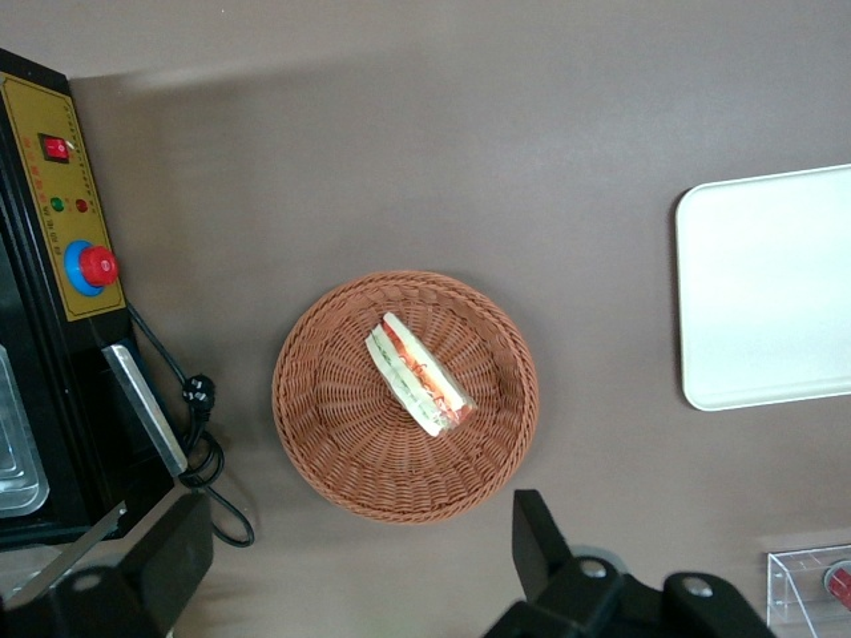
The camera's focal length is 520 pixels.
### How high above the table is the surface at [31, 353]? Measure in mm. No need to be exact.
160 mm

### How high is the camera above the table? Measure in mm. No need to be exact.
594 mm

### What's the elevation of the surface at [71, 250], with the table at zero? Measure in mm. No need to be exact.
93 mm

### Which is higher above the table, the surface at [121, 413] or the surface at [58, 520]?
The surface at [58, 520]

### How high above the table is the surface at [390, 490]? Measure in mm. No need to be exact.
27 mm

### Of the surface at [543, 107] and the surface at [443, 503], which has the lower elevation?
The surface at [543, 107]

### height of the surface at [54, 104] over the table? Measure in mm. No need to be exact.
46 mm

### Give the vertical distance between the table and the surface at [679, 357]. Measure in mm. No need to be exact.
0 mm

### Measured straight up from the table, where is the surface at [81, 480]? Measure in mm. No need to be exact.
157 mm

